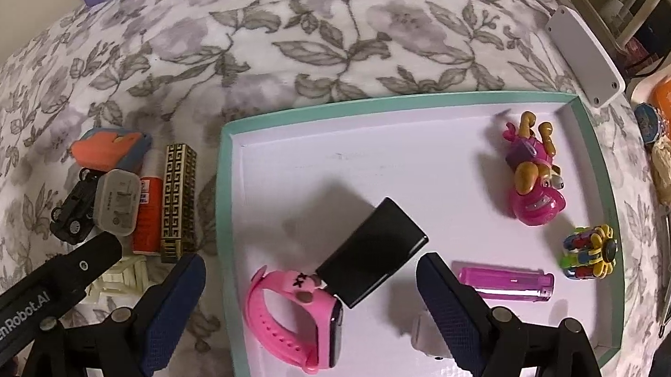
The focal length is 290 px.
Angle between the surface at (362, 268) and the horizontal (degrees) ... 6
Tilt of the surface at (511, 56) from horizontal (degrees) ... 0
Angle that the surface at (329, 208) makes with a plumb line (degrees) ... 89
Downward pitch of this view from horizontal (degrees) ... 75
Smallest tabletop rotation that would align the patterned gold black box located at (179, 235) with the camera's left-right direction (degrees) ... 85
